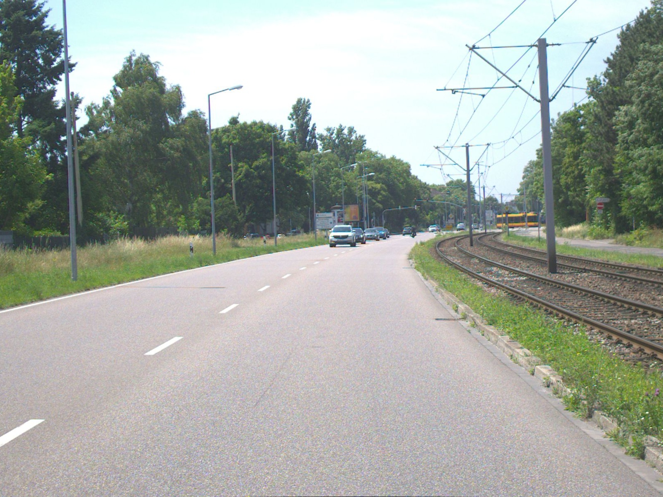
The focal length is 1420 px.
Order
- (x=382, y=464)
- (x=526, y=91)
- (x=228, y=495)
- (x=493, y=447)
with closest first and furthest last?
(x=228, y=495)
(x=382, y=464)
(x=493, y=447)
(x=526, y=91)

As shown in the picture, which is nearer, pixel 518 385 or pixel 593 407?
pixel 593 407

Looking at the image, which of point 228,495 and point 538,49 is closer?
point 228,495

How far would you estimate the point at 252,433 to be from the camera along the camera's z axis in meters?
10.8

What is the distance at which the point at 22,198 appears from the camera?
71.9 meters

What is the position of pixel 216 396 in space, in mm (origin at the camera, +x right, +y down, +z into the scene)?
(-1089, 1388, 13426)

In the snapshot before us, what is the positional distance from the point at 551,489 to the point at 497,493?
36 cm

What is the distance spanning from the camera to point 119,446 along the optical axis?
33.3 ft

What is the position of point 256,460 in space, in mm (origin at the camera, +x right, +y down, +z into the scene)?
(-507, 1423, 9614)

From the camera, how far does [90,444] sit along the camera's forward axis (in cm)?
1025

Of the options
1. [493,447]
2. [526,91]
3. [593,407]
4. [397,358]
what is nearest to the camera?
[493,447]

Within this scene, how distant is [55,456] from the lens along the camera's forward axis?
383 inches

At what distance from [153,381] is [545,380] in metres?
4.12

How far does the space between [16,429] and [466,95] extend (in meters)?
34.9

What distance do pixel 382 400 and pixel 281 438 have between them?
8.44 feet

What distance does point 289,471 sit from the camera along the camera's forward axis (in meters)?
9.13

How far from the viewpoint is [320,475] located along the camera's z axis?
8.95m

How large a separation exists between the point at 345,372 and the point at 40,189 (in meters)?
58.9

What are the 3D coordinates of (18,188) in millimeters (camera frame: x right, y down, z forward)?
(-15880, -3028, 72265)

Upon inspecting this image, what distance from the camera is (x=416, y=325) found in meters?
24.3

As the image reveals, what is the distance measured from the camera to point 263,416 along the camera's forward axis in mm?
11932

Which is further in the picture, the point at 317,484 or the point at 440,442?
the point at 440,442

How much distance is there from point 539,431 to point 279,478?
2936 mm
